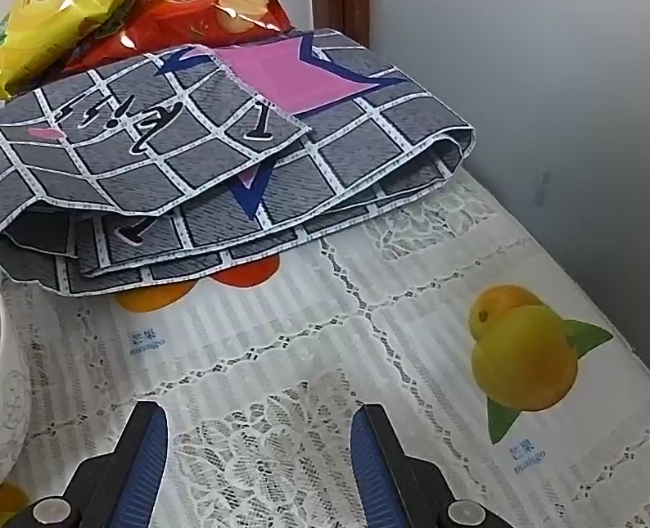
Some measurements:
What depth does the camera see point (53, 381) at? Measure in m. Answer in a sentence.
Looking through the camera, point (53, 381) is about 0.201 m away.
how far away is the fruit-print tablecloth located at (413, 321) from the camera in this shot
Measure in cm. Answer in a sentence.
The camera is separated from the fruit-print tablecloth located at (413, 321) by 22.6 cm.
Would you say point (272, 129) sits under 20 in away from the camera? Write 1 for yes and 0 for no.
1
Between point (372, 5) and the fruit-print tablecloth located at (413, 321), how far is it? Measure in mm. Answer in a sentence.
As the crow flies, the fruit-print tablecloth located at (413, 321) to point (372, 5) is 441 mm.
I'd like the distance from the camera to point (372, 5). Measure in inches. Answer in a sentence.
From where the picture was taken, point (372, 5) is about 20.8 in away.
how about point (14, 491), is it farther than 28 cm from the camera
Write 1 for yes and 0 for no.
0
